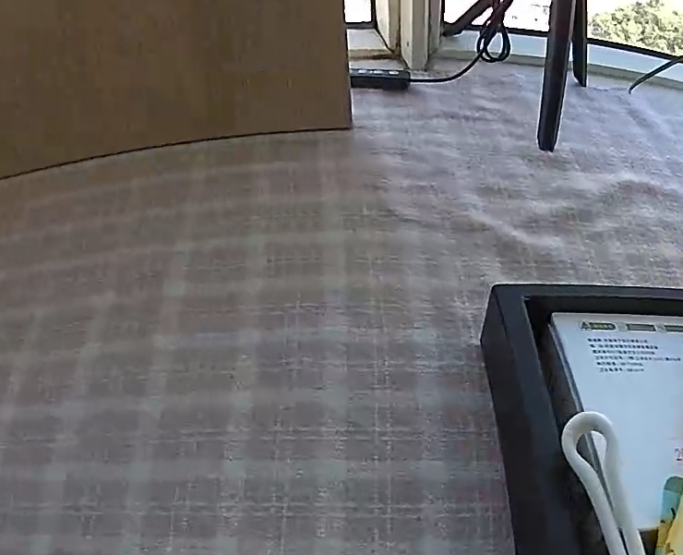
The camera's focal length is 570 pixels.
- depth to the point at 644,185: 40.2 centimetres
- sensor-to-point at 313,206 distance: 37.6 centimetres
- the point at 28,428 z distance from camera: 26.5 centimetres
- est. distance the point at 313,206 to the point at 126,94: 17.8 centimetres
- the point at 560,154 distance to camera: 42.2 centimetres
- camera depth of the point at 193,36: 38.6 centimetres
